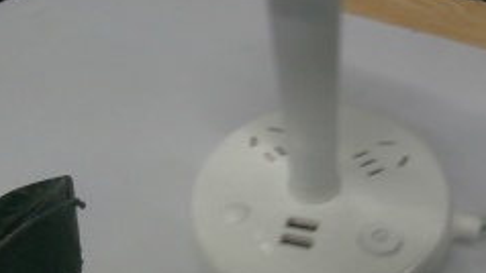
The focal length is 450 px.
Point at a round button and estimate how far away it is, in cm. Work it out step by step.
Position in the image: (380, 239)
Edges: (358, 238), (403, 238)
Size in pixels = 403 - 358 = 45 px
Real size ≈ 1.7 cm
Distance from the camera = focal length * real size / size in pixels = 450 * 1.7 / 45 = 17.0 cm
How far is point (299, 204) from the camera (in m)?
0.194
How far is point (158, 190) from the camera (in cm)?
25.2
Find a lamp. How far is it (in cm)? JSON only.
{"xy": [323, 194], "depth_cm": 19.0}
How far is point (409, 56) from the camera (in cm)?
30.4
